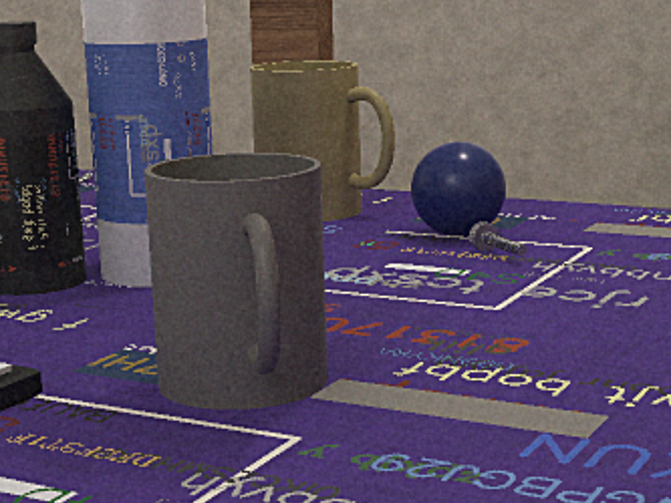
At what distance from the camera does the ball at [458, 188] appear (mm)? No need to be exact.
953 millimetres
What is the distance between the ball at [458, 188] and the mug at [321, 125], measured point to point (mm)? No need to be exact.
138 millimetres
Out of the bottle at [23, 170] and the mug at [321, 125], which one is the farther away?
the mug
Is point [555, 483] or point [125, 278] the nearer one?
point [555, 483]
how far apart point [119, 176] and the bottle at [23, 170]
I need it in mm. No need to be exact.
58 millimetres
